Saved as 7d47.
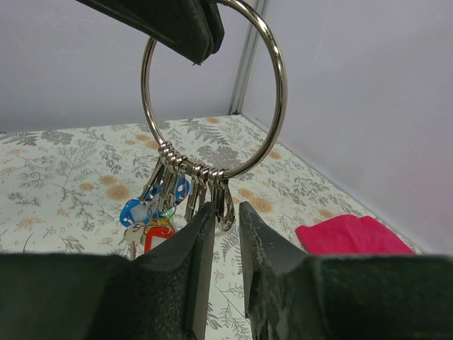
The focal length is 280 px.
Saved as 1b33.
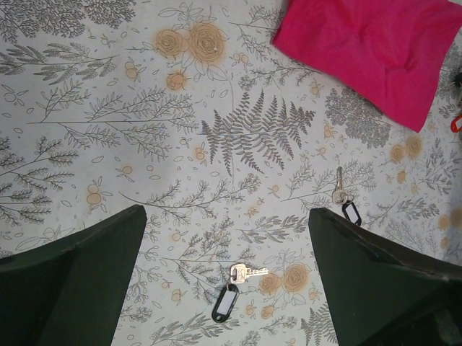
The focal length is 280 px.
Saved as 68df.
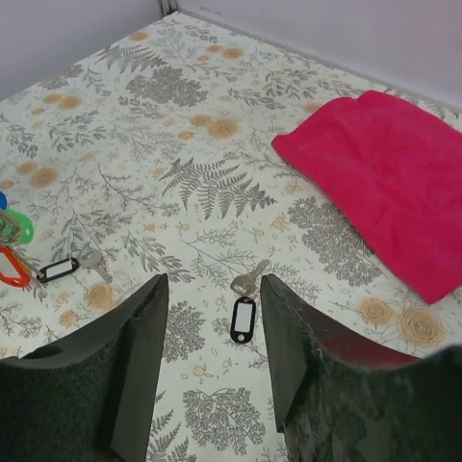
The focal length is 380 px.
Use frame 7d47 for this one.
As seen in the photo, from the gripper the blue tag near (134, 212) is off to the left.
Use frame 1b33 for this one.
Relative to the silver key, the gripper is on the left.
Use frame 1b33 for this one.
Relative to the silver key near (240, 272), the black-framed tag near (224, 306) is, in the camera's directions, 1.9 cm left, 4.0 cm down and 0.7 cm back.
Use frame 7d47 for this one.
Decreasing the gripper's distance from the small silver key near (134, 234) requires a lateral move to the left.
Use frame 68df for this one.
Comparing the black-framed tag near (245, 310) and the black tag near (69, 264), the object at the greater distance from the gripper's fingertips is the black tag.
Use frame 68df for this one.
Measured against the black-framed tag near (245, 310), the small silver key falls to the left in the image.
